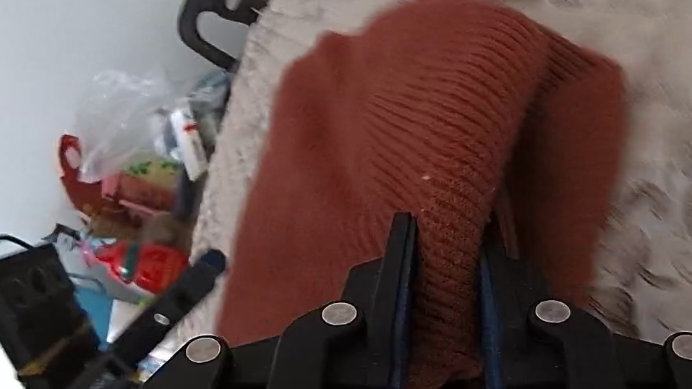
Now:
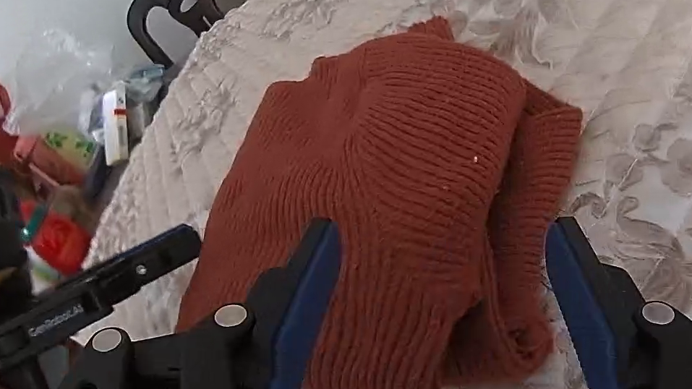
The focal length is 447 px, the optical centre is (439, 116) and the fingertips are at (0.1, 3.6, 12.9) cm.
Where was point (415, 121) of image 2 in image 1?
[414, 112]
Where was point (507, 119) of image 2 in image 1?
[517, 93]
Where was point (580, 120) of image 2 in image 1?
[621, 78]
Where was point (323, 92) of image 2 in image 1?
[336, 86]
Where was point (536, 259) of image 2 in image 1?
[581, 278]
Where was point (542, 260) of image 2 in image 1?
[587, 278]
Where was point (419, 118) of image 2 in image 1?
[418, 108]
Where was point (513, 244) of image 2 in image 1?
[555, 260]
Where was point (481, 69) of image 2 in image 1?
[486, 31]
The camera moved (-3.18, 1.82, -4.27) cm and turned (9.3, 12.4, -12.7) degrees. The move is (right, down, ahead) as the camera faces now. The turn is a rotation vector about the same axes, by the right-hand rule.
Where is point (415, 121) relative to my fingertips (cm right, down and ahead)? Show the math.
In image 1: (414, 112)
Lens distortion: small
Without the rotation = (414, 112) rotated by (-9.3, -12.4, 12.7) degrees = (307, 169)
Disparity in x = 307 - 415 = -108 px
Pixels from centre = 307 - 439 = -132 px
Depth = (focal length × move right - pixels from centre × move ahead) / disparity = (447 × (-3.18) - (-132) × (-4.27)) / (-108) = (-1421.46 - 563.64) / (-108) = -1985.1 / (-108) = 18.4 cm
Right of the camera = (x - centre x) × depth / focal length = (415 - 439) × 18.4 / 447 = -1.0 cm
Down from the camera = (y - centre y) × depth / focal length = (121 - 116) × 18.4 / 447 = 0.2 cm
From the fingertips = (right, down, depth) - fingertips = (-1.0, 0.2, 18.4) - (0.1, 3.6, 12.9) = (-1.1, -3.4, 5.5) cm
Would closing now pinch that exact spot? no
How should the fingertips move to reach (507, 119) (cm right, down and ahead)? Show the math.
In image 1: (517, 93)
Lens distortion: small
Without the rotation = (517, 93) rotated by (-9.3, -12.4, 12.7) degrees = (415, 172)
Disparity in x = 415 - 507 = -92 px
Pixels from centre = 415 - 439 = -24 px
Depth = (focal length × move right - pixels from centre × move ahead) / disparity = (447 × (-3.18) - (-24) × (-4.27)) / (-92) = (-1421.46 - 102.48) / (-92) = -1523.94 / (-92) = 16.6 cm
Right of the camera = (x - centre x) × depth / focal length = (507 - 439) × 16.6 / 447 = 2.5 cm
Down from the camera = (y - centre y) × depth / focal length = (119 - 116) × 16.6 / 447 = 0.1 cm
From the fingertips = (right, down, depth) - fingertips = (2.5, 0.1, 16.6) - (0.1, 3.6, 12.9) = (2.4, -3.5, 3.7) cm
Would closing now pinch that exact spot? no
